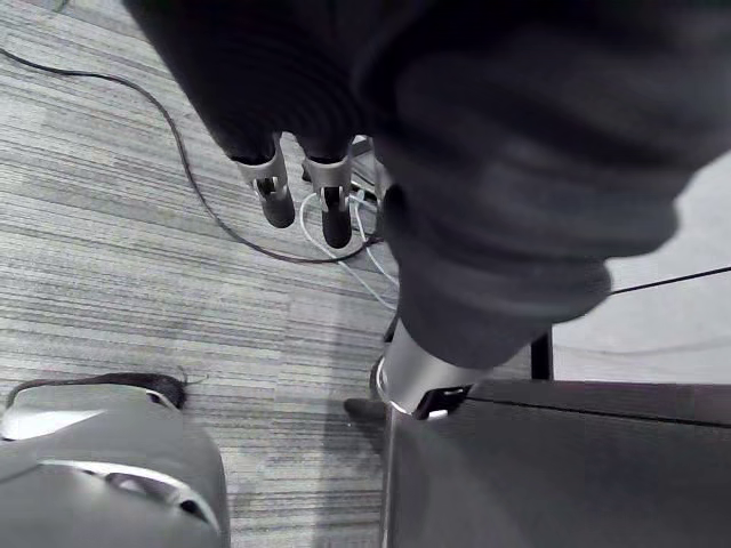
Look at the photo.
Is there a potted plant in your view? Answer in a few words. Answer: No, there isn't.
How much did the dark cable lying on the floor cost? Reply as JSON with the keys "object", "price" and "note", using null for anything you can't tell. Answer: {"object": "dark cable", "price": null, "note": "The price can't be told from the photo."}
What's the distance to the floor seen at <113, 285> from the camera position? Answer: 54.2 cm
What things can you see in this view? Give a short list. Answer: Robotic fingers, dark ribbed sleeve, cables, streaked grey floor, dark flat surface
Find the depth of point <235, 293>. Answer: 60.3 cm
